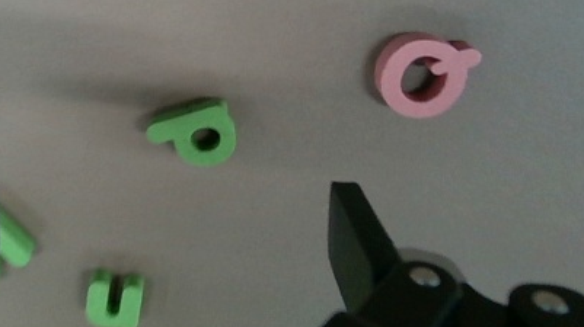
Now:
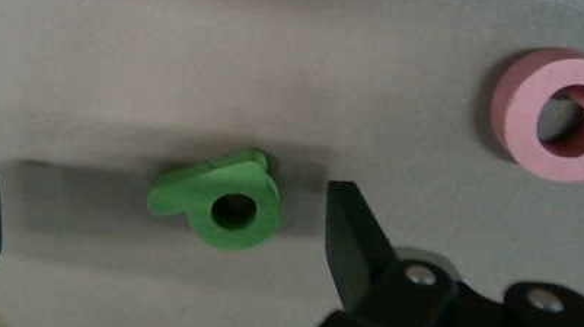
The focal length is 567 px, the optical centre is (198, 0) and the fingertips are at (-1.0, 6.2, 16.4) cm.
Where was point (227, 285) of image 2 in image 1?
[199, 190]
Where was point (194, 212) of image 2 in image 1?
[178, 140]
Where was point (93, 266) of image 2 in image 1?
[105, 175]
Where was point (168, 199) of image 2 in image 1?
[161, 132]
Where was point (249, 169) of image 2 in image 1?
[216, 111]
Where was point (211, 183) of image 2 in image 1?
[191, 121]
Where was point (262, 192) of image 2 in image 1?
[224, 127]
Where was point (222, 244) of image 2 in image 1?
[196, 162]
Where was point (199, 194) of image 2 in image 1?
[182, 127]
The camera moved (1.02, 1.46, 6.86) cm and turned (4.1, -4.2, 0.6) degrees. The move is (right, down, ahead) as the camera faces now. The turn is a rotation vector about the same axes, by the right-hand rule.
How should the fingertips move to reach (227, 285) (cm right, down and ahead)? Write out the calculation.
In image 1: (199, 190)
Lens distortion: small
With the camera's turn undone = (199, 190) rotated by (-4.1, 4.2, -0.6) degrees = (244, 237)
Disparity in y = 237 - 285 = -48 px
Pixels from centre = 237 - 0 = 237 px
Depth = (focal length × move down - pixels from centre × move ahead) / disparity = (567 × 1.46 - 237 × 6.86) / (-48) = (827.82 - 1625.82) / (-48) = -798 / (-48) = 16.6 cm
Right of the camera = (x - centre x) × depth / focal length = (227 - 198) × 16.6 / 567 = 0.8 cm
Down from the camera = (y - centre y) × depth / focal length = (285 - 0) × 16.6 / 567 = 8.3 cm
From the fingertips = (right, down, depth) - fingertips = (0.8, 8.3, 16.6) - (-1.0, 6.2, 16.4) = (1.8, 2.1, 0.2) cm
Between the fingers? no
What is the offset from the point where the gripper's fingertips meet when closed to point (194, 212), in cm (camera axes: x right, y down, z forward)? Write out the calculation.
In image 1: (178, 140)
Lens distortion: small
With the camera's turn undone = (178, 140) rotated by (-4.1, 4.2, -0.6) degrees = (221, 184)
Disparity in y = 184 - 212 = -28 px
Pixels from centre = 184 - 0 = 184 px
Depth = (focal length × move down - pixels from centre × move ahead) / disparity = (567 × 1.46 - 184 × 6.86) / (-28) = (827.82 - 1262.24) / (-28) = -434.42 / (-28) = 15.5 cm
Right of the camera = (x - centre x) × depth / focal length = (194 - 198) × 15.5 / 567 = -0.1 cm
Down from the camera = (y - centre y) × depth / focal length = (212 - 0) × 15.5 / 567 = 5.8 cm
From the fingertips = (right, down, depth) - fingertips = (-0.1, 5.8, 15.5) - (-1.0, 6.2, 16.4) = (0.9, -0.4, -0.9) cm
Between the fingers? yes
